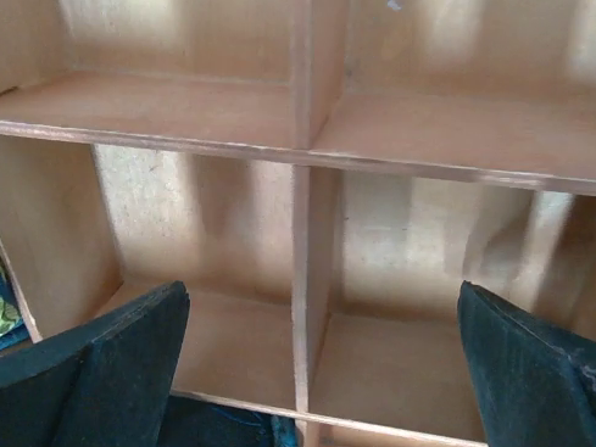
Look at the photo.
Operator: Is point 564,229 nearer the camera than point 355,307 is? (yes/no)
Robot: Yes.
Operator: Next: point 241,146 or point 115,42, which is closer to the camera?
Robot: point 241,146
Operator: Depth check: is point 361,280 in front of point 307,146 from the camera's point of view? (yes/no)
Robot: No.
